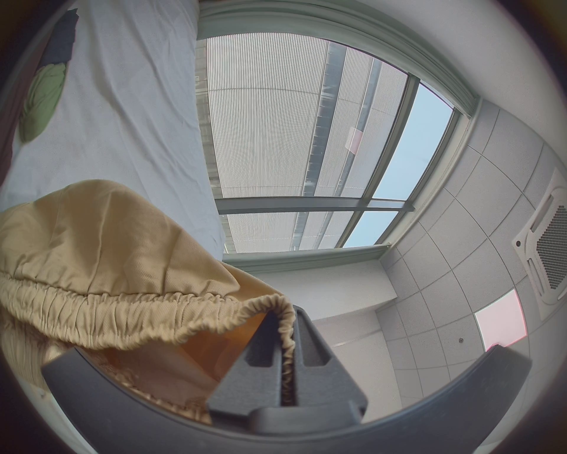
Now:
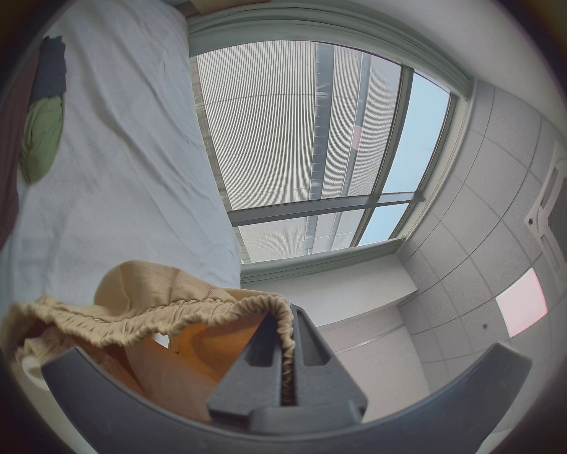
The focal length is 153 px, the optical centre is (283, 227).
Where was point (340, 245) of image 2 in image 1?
[327, 245]
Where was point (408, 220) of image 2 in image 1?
[396, 228]
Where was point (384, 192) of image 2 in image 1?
[374, 197]
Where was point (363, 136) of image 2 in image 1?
[363, 141]
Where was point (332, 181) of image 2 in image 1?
[327, 182]
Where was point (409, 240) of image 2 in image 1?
[394, 248]
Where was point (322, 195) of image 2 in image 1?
[315, 194]
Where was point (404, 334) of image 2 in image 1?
[380, 339]
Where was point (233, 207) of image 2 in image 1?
[223, 196]
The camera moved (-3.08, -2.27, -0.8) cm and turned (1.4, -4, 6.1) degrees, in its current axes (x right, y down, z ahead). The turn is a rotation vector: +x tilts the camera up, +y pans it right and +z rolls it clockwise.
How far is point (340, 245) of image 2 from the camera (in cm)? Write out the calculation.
Match in image 1: (327, 245)
Lens distortion: small
Corrected for the turn = (327, 245) rotated by (-1.4, 4, -6.1) degrees = (341, 244)
Parallax in x = 341 - 340 = 1 px, too small to triangulate
Depth: about 217.6 cm
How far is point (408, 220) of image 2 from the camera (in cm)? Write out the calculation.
Match in image 1: (396, 228)
Lens distortion: too large to triangulate
Depth: about 214.5 cm
